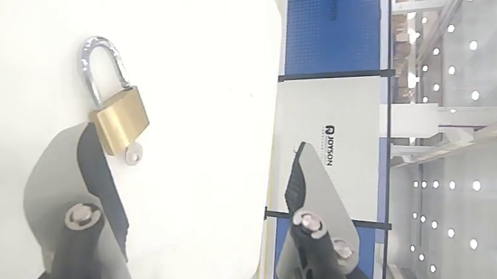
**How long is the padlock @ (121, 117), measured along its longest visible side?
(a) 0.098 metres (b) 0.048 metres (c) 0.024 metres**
(a) 0.098 metres

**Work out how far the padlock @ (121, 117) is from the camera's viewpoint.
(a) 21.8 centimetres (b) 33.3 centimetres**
(a) 21.8 centimetres

